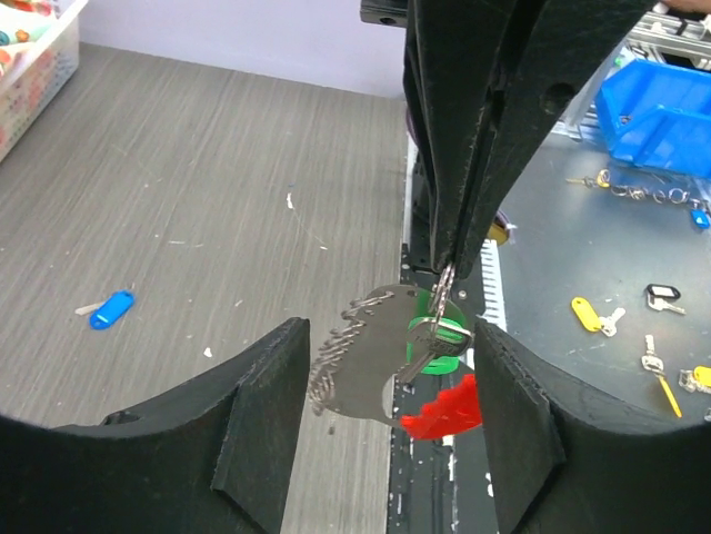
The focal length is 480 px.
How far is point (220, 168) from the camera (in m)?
0.646
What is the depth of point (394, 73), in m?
0.810
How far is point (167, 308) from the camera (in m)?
0.505
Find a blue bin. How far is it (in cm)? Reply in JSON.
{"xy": [683, 119], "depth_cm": 74.0}
